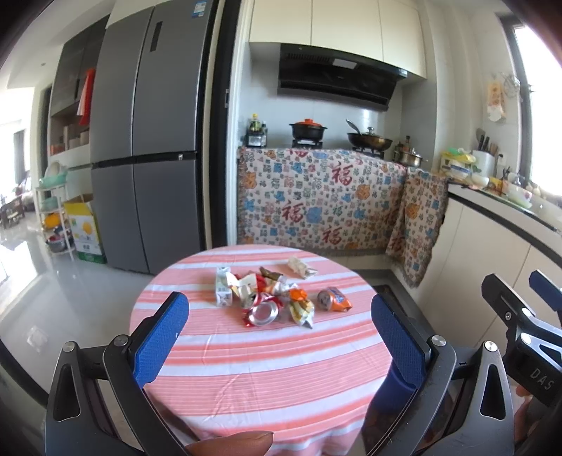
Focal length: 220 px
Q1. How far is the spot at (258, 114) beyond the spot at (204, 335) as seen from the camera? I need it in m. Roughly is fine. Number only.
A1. 1.1

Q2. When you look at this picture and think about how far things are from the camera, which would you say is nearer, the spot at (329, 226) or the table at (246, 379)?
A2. table at (246, 379)

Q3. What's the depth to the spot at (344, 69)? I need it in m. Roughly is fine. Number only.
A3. 1.2

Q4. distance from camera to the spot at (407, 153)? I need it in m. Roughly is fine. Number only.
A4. 1.2

